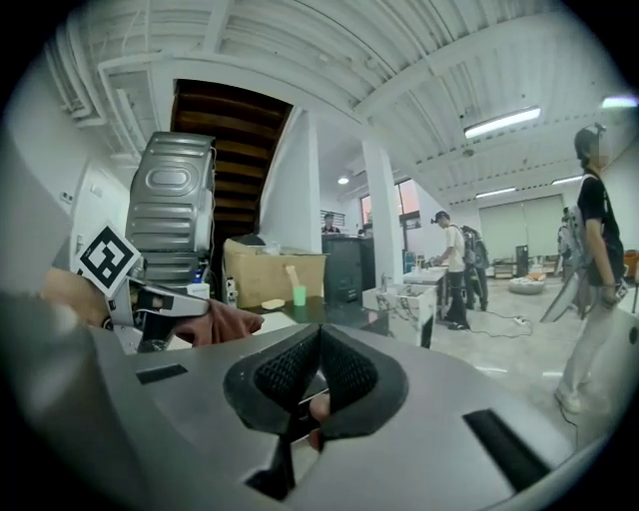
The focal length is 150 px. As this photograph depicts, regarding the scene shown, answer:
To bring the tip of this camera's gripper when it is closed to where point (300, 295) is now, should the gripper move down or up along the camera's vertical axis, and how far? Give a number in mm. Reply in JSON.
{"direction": "down", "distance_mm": 186}

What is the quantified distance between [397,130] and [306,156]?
1677mm

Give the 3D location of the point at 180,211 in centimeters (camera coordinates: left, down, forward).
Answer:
(84.2, -22.2, 70.9)

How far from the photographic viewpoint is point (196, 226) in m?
0.772

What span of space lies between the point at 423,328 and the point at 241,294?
1207 millimetres

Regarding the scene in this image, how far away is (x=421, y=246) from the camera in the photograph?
5.479m

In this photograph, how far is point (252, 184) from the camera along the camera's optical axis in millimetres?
2107

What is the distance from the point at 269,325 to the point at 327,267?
0.986 metres

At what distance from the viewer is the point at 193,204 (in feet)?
2.487

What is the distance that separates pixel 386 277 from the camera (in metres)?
1.224

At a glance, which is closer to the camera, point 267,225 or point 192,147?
point 192,147

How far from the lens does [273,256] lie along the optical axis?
0.772 m

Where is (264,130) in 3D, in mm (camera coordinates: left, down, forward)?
(666, -1416, 1490)

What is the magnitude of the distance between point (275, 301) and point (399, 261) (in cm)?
139.6

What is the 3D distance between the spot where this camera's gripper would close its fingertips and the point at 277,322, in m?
0.513

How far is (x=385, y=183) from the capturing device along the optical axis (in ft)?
5.107

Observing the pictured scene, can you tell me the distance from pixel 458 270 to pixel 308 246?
205.5 cm

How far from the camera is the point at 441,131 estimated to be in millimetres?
1623

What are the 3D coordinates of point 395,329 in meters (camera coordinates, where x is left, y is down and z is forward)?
(-0.551, 0.594, 0.943)

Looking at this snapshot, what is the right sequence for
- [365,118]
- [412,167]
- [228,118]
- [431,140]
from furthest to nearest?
1. [412,167]
2. [431,140]
3. [365,118]
4. [228,118]

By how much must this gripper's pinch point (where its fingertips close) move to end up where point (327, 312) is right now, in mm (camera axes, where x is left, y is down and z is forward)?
(-44, 231, 520)

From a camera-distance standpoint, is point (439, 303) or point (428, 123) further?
point (439, 303)

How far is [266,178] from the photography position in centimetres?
196.7

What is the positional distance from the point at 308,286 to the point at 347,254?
807 millimetres

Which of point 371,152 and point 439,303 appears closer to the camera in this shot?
point 371,152

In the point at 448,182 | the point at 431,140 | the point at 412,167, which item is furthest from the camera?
the point at 448,182

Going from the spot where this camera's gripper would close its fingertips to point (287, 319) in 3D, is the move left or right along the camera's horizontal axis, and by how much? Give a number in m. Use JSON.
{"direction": "left", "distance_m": 0.123}
